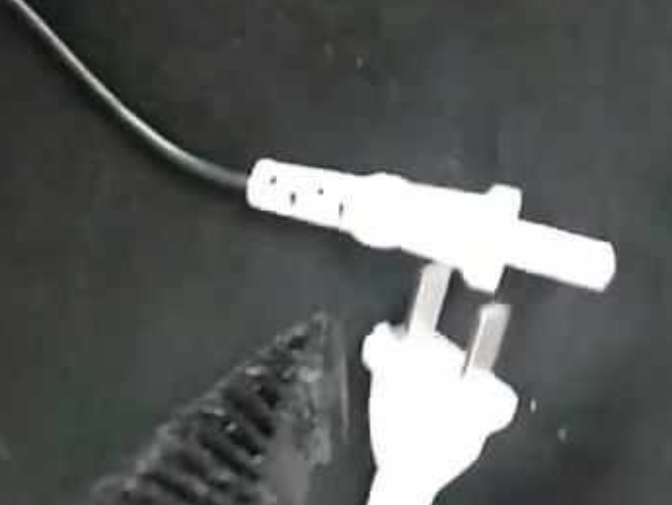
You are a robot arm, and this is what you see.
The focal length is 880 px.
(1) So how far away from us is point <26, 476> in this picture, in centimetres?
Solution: 16 cm, roughly.
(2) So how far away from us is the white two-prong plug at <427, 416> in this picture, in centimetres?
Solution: 14 cm, roughly.
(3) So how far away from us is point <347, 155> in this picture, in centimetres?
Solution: 14 cm, roughly.
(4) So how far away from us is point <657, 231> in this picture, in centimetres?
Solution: 14 cm, roughly.
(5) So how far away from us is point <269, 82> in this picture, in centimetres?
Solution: 13 cm, roughly.
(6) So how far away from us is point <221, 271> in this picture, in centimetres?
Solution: 14 cm, roughly.
